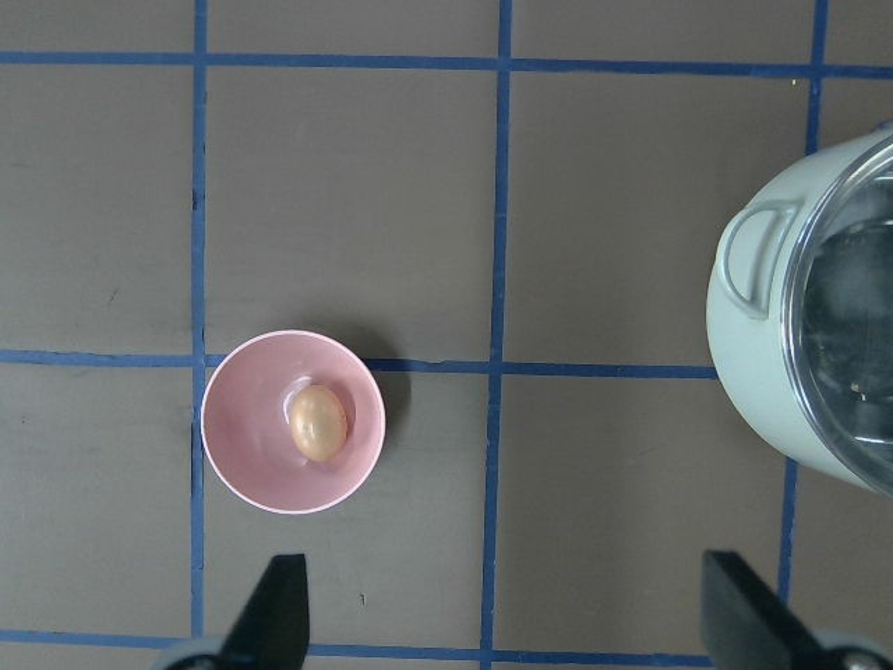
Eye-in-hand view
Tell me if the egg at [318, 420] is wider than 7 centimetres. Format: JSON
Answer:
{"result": false}
